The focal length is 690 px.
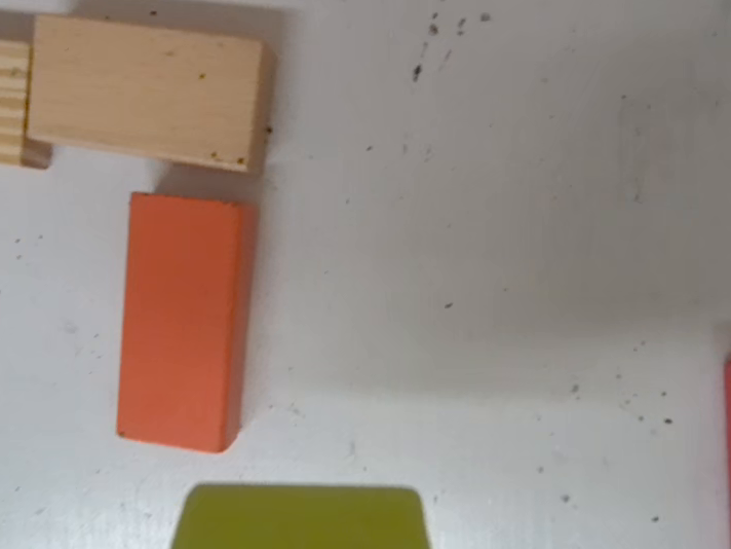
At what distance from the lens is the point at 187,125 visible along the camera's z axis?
6.64 inches

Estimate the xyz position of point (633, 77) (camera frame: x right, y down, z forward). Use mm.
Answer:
(64, -44, 178)

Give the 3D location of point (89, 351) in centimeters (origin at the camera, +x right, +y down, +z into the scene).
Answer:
(-7.8, 2.0, 18.7)

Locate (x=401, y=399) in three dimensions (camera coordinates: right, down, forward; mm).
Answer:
(9, 31, 184)

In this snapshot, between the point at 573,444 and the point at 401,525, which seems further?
the point at 573,444

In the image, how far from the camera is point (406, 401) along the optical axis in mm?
184

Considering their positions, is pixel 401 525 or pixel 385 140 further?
pixel 385 140

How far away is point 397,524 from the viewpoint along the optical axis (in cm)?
7.9

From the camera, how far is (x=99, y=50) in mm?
169

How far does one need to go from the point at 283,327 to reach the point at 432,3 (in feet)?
0.28

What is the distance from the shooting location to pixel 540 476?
18.3 cm

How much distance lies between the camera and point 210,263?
0.17m

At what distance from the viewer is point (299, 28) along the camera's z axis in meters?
0.18

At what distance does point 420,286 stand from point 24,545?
135 mm

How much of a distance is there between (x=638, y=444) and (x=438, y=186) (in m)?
0.08

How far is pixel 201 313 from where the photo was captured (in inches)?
6.68

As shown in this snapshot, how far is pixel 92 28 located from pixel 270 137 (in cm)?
5.1

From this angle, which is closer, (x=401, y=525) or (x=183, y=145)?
(x=401, y=525)

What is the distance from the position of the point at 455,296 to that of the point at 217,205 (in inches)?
2.55

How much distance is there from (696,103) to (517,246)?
0.168ft

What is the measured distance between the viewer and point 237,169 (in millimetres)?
170
